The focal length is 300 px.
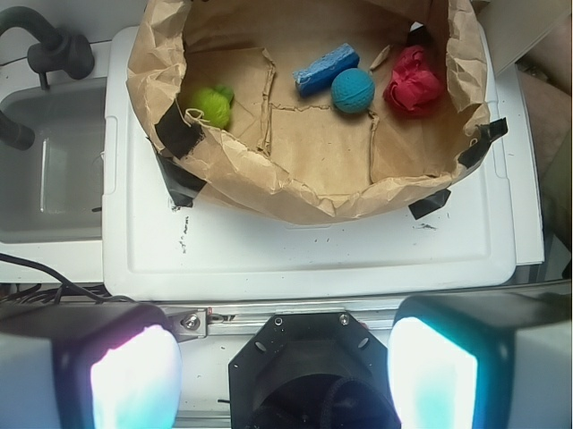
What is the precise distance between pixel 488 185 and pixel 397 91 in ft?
0.453

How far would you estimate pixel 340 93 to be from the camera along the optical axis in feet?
0.893

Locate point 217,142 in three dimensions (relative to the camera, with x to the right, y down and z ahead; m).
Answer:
(-0.033, -0.046, 0.175)

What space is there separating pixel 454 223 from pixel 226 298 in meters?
0.240

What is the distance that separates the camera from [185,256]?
0.296 meters

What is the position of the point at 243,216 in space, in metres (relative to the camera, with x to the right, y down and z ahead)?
(-0.029, -0.002, 0.297)

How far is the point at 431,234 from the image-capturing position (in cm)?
28.8

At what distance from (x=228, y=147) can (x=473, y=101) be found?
17.0 cm

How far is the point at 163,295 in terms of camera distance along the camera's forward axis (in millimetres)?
293

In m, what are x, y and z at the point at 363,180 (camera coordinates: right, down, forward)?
(0.092, -0.039, 0.294)

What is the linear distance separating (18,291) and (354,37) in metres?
0.463

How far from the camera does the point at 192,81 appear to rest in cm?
29.9

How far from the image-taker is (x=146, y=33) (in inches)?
7.79

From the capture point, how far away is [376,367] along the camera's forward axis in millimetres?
257

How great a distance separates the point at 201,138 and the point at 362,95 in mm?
168

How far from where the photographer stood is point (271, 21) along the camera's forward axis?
0.295 metres

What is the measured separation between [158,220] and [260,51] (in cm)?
20.7

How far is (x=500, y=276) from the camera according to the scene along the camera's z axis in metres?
0.280
